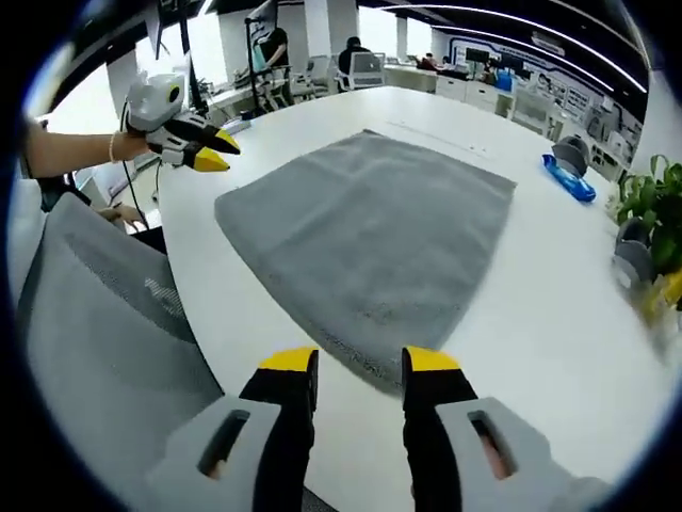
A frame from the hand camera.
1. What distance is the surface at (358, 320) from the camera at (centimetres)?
18.6
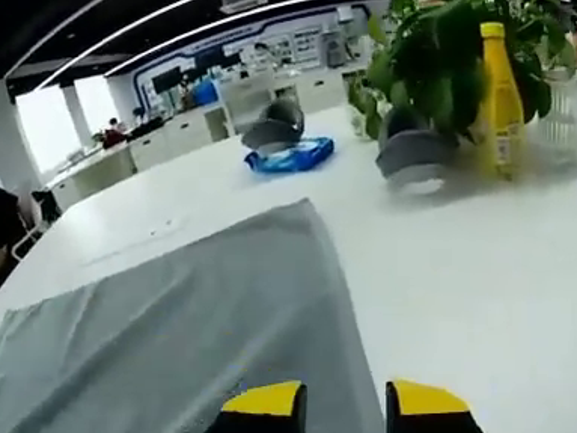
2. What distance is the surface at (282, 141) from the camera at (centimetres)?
56.2
